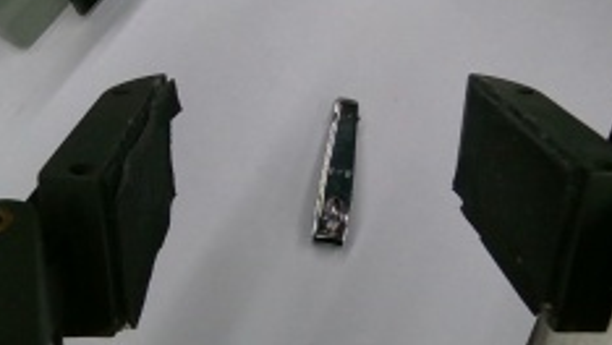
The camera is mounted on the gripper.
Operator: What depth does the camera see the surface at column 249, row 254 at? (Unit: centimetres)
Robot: About 20.1 cm
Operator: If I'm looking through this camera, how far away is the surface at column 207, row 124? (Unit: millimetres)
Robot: About 213 mm
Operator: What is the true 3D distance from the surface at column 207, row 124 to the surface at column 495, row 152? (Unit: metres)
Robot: About 0.134 m
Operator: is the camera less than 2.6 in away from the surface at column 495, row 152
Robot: Nope
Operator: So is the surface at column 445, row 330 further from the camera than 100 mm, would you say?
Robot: Yep
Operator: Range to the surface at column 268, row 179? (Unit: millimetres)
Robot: About 209 mm
